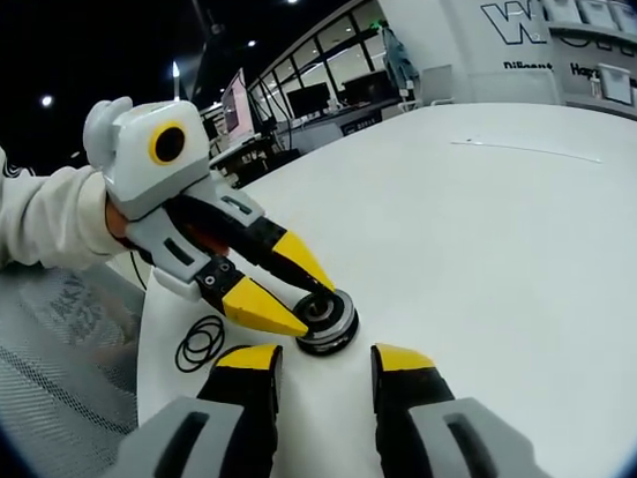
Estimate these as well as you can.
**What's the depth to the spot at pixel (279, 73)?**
About 4.447 metres.

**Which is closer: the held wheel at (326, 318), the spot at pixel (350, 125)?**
The held wheel at (326, 318), by the look of it.

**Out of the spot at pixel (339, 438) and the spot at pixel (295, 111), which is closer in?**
The spot at pixel (339, 438) is the nearer one.

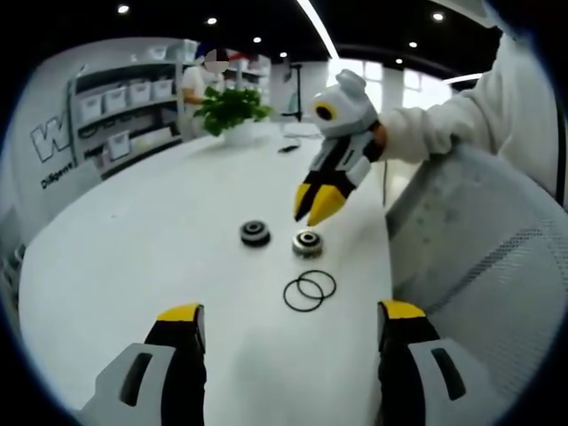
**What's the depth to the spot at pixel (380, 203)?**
About 0.365 metres.

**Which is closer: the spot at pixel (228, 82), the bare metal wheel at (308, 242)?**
The bare metal wheel at (308, 242), by the look of it.

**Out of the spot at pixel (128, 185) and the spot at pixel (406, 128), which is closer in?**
The spot at pixel (406, 128) is the nearer one.

